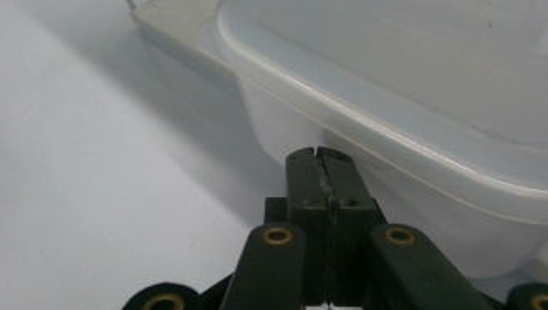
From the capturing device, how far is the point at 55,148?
20.5 cm

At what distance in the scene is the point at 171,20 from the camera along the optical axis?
0.238 m

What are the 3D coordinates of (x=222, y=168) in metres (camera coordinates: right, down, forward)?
(-0.025, 0.007, 0.181)

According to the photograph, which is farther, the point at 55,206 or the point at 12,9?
the point at 12,9

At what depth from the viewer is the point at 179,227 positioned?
165 millimetres

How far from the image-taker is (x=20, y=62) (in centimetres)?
26.1

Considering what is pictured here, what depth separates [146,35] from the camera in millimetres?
258

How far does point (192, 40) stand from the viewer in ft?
0.726

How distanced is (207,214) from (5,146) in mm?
137

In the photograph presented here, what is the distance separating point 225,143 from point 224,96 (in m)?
0.035

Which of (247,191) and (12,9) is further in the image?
(12,9)

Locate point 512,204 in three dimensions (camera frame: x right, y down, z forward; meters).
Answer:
(0.048, 0.010, 0.071)

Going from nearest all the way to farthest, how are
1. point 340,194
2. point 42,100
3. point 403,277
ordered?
point 403,277 → point 340,194 → point 42,100

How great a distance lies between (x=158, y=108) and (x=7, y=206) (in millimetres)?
90

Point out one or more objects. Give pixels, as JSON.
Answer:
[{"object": "translucent plastic tub", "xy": [434, 58]}]

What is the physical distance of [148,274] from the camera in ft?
0.504

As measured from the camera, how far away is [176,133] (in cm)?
19.9
